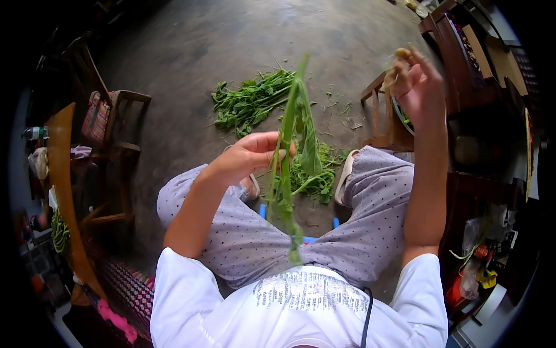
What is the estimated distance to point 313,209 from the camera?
0.787 m

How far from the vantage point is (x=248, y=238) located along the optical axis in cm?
42.0

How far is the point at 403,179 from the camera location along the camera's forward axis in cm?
29.2

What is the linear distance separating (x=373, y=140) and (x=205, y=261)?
684 millimetres

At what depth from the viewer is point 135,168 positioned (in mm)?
807

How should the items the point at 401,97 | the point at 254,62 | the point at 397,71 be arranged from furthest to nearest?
the point at 254,62, the point at 401,97, the point at 397,71

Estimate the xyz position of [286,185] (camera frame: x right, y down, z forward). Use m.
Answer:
(0.009, 0.016, 0.266)

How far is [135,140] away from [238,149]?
3.302 feet

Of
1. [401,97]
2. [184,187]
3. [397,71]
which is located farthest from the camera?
[184,187]

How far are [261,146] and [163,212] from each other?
0.866 feet

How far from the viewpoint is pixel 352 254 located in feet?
1.235

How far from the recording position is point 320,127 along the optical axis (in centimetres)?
75.0

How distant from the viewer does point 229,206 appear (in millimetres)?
434

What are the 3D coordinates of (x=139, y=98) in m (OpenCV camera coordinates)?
(-0.753, -0.403, 0.663)

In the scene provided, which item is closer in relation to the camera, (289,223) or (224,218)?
(289,223)

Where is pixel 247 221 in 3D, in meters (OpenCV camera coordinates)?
(-0.086, 0.124, 0.454)

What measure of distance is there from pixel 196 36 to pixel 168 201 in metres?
0.962

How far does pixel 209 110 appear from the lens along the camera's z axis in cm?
75.8

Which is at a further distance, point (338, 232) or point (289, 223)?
point (338, 232)

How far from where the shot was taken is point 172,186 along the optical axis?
34.3 centimetres

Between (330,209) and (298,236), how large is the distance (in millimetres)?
538

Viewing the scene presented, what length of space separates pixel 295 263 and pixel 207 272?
6.71 inches

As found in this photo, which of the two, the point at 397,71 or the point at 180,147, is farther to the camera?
the point at 180,147
